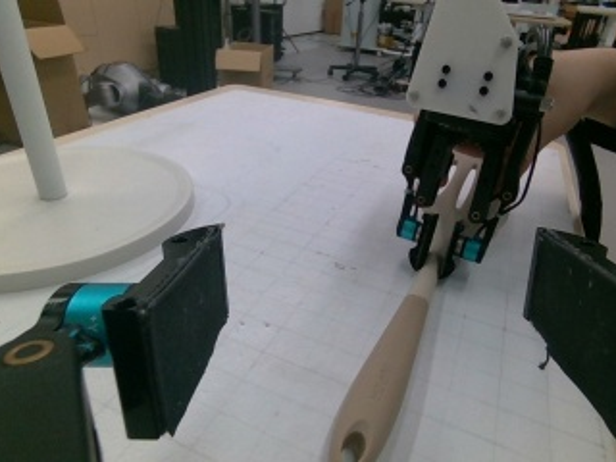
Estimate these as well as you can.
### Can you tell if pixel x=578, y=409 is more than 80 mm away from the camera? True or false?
True

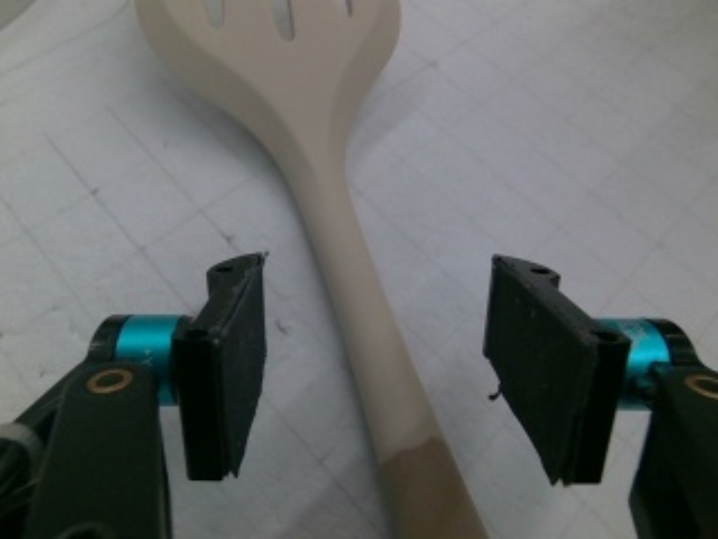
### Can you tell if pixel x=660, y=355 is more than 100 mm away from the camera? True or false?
False

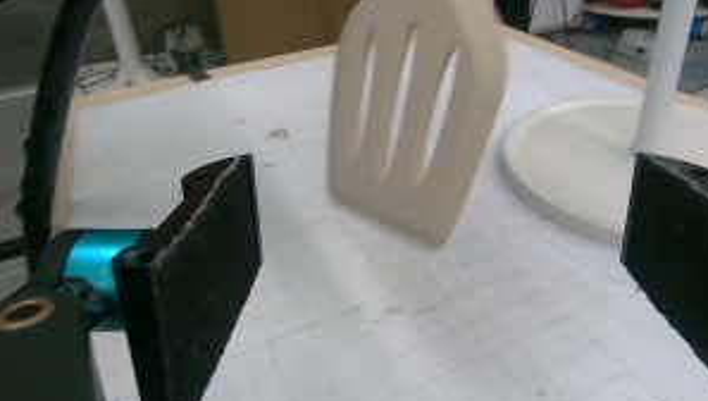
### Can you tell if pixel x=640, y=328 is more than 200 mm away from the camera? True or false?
True

